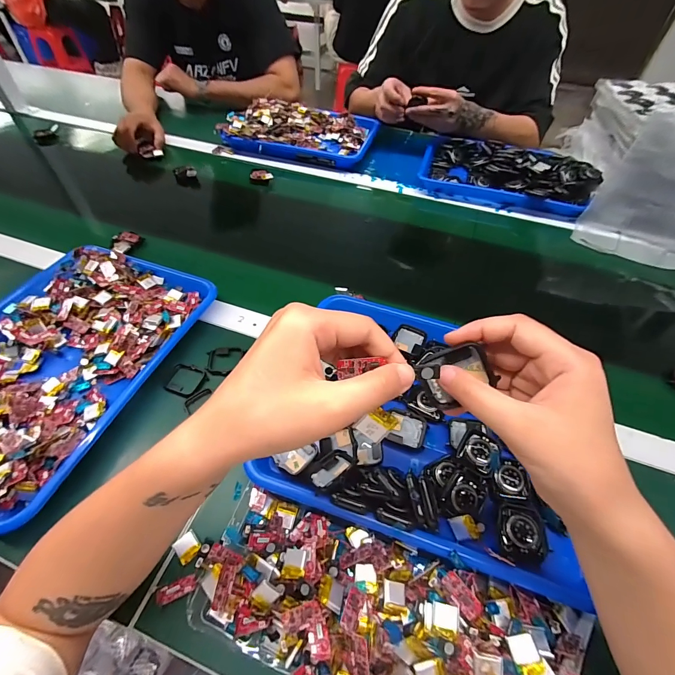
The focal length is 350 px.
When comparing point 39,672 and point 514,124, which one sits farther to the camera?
point 514,124

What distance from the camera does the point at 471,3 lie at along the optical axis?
70.6 centimetres

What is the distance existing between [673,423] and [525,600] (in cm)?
80.7

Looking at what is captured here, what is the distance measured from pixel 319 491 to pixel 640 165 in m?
0.704

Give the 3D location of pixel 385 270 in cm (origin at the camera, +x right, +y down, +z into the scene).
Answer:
(15.0, -21.3, 109.1)

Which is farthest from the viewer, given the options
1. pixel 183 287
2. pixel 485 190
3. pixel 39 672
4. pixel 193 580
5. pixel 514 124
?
pixel 514 124

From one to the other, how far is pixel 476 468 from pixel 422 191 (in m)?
0.559

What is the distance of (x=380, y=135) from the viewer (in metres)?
0.846

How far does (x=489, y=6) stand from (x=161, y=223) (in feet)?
4.706

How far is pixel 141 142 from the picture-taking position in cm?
76.0

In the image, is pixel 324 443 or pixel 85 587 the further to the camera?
pixel 324 443

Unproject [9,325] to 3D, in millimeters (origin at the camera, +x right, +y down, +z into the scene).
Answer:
(-406, -15, 427)

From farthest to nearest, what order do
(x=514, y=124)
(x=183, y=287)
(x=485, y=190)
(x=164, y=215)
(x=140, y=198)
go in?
(x=164, y=215), (x=140, y=198), (x=514, y=124), (x=485, y=190), (x=183, y=287)

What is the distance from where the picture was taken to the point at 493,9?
2.395 ft

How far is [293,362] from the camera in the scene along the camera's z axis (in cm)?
16.4

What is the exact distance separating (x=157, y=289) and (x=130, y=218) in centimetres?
123.0

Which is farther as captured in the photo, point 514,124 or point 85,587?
point 514,124

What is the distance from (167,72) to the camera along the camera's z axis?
2.836 ft

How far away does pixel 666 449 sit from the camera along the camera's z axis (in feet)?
1.196

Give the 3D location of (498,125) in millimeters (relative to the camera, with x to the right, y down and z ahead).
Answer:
(362, -478, 777)

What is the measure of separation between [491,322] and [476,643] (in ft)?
0.750

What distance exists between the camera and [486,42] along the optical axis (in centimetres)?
81.7

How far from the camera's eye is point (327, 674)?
0.250 meters
